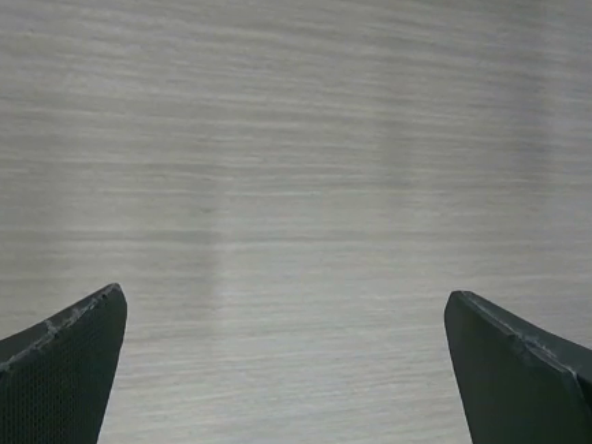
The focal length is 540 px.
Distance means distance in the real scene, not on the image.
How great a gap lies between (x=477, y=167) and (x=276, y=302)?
0.673 ft

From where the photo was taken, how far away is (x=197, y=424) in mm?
353

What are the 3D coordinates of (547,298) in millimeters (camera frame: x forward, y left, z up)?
(456, -216, -66)

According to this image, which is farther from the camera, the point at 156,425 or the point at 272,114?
the point at 272,114

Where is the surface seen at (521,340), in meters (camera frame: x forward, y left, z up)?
(0.103, -0.044, -0.023)

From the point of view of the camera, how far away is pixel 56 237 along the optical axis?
0.336 metres

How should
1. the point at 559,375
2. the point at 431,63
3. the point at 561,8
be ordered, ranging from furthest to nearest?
the point at 561,8 → the point at 431,63 → the point at 559,375

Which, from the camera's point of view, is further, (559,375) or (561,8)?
(561,8)

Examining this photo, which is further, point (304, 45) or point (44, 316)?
point (304, 45)

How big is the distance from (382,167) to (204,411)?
0.722 ft

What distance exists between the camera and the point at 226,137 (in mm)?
378

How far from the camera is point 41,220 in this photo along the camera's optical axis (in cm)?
33.4

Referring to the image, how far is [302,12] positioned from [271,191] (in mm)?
140

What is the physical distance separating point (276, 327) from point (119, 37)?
0.734 feet

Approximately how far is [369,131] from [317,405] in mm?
207

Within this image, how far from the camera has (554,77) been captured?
1.581ft

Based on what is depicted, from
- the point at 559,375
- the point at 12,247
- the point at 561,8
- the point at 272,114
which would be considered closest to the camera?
the point at 559,375

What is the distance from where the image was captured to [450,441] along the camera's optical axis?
0.413m

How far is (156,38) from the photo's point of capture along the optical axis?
14.51 inches

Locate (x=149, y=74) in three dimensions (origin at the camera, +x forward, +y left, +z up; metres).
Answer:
(0.365, 0.099, 0.100)

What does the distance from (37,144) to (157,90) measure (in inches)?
3.31

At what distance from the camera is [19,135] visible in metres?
0.335

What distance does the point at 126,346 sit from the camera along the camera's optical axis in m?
0.343
